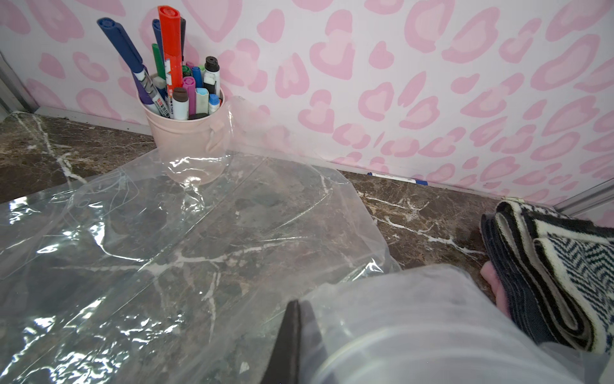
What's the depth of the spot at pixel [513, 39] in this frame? Relative to the camera, the spot at pixel [513, 39] sits at a depth of 11.5 inches.
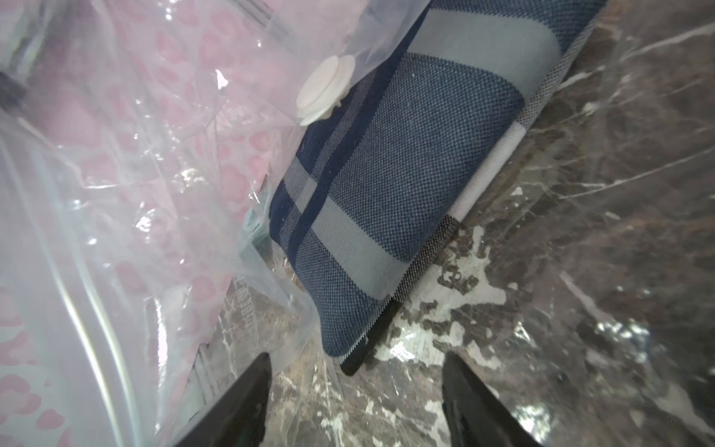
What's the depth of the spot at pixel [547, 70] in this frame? Relative to the camera, the spot at pixel [547, 70] sits at a depth of 5.6 inches.
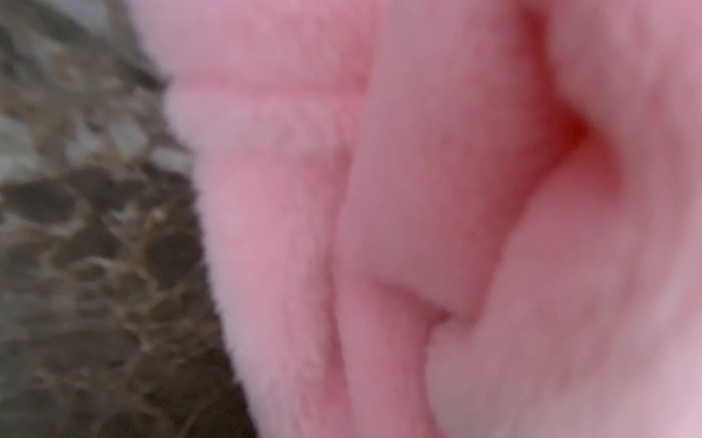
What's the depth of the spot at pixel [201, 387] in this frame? Relative to the camera, the spot at pixel [201, 387] sits at a depth of 2.8 inches.
